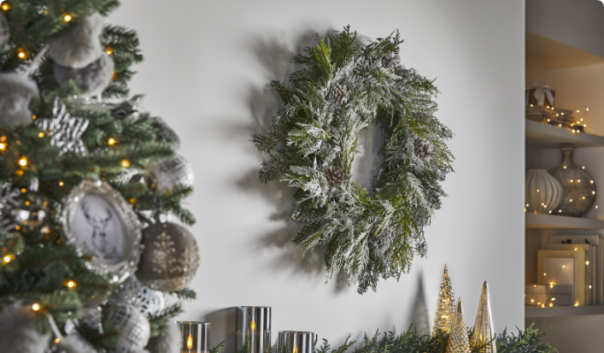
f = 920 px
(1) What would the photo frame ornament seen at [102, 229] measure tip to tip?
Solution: 0.13 meters.
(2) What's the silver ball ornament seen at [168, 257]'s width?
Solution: 0.07 meters.
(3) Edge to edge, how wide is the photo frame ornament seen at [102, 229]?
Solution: 0.09 meters.
